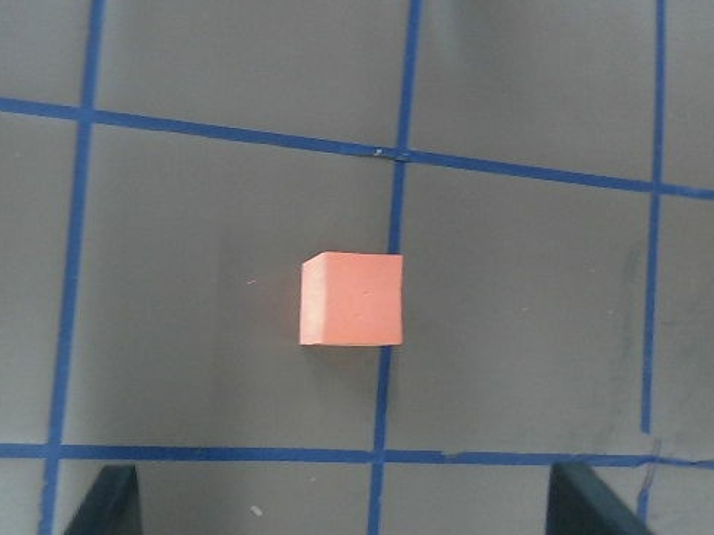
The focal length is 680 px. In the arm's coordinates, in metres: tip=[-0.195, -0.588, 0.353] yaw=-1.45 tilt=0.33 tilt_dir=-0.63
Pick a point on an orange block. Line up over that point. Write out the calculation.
Orange block: pixel (349, 291)
Going straight down, the gripper lands at: (211, 387)
Gap right in the picture ≈ 0.090 m
Gap up in the picture ≈ 0.068 m
Picture right, in the arm's axes = (cos(yaw), sin(yaw)) = (cos(-1.45), sin(-1.45)) = (0.121, -0.993)
Picture up, in the arm's axes = (-sin(yaw), cos(yaw)) = (0.993, 0.121)
Move = gap right × picture right + gap up × picture up = 0.090 × (0.121, -0.993) + 0.068 × (0.993, 0.121) = (0.078, -0.081) m
Target = tip + move = (-0.195, -0.588) + (0.078, -0.081) = (-0.117, -0.669) m
Length of the move = √(0.078² + (-0.081)²) = 0.112 m
Lined up already (within 0.02 m)? 0.112 ≥ 0.02, so no
